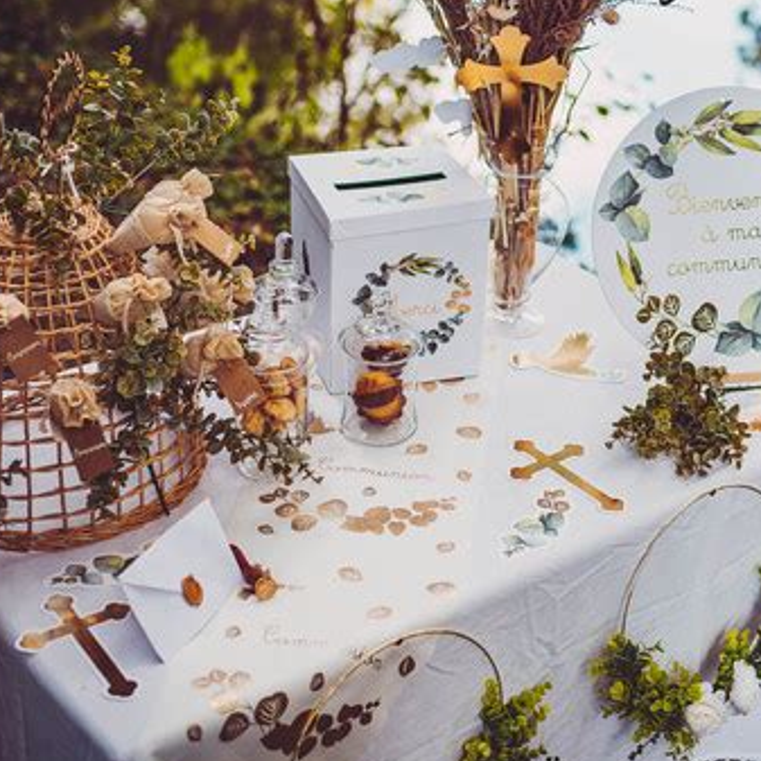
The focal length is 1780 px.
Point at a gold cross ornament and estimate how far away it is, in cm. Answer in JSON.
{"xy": [511, 68], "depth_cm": 199.0}
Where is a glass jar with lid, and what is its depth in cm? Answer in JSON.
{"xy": [276, 375], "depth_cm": 182.9}
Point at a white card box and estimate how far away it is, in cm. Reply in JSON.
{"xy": [396, 249], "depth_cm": 192.9}
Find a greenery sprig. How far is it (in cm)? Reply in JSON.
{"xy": [732, 680], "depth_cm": 194.1}
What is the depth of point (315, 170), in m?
1.994
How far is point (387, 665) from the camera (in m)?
1.671
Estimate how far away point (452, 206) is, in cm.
193.5
